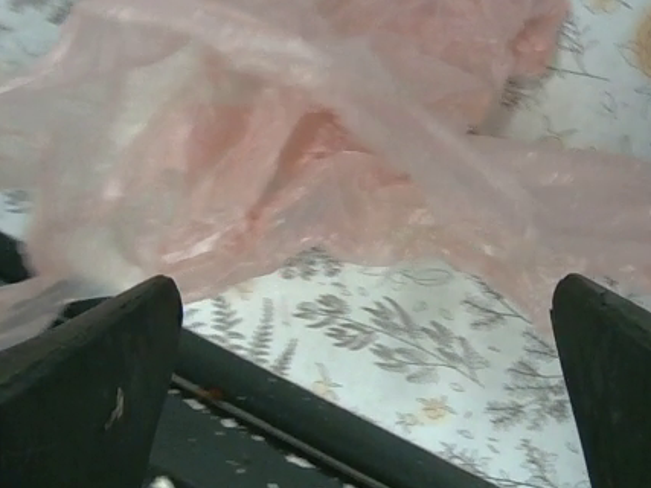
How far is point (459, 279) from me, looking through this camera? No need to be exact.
It's roughly 34 centimetres from the lens.
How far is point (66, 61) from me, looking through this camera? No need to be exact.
It's roughly 27 centimetres from the lens.
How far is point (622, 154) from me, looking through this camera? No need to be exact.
It's roughly 31 centimetres from the lens.
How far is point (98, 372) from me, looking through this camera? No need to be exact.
It's roughly 11 centimetres from the lens.
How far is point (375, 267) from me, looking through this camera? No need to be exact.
It's roughly 35 centimetres from the lens.
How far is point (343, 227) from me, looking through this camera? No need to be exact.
It's roughly 33 centimetres from the lens.
